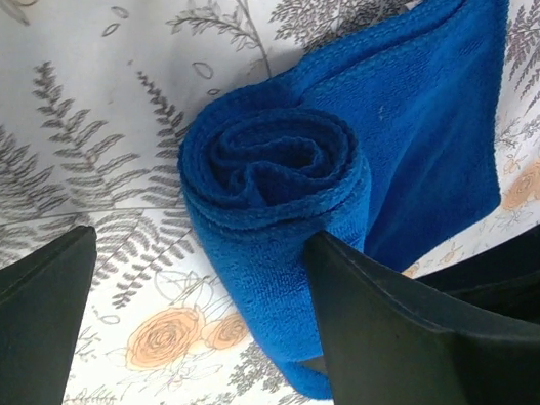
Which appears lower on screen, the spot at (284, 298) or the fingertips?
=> The spot at (284, 298).
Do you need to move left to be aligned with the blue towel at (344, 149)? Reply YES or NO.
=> NO.
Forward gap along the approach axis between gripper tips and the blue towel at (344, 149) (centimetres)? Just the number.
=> 1.9
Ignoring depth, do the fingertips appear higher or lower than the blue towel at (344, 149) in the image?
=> Lower.
